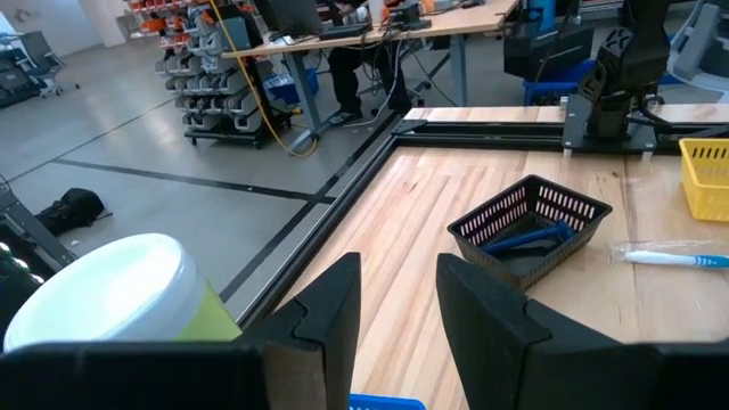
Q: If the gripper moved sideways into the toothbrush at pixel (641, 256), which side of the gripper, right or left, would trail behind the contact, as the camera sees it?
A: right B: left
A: B
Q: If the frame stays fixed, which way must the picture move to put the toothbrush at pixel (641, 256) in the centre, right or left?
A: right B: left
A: B
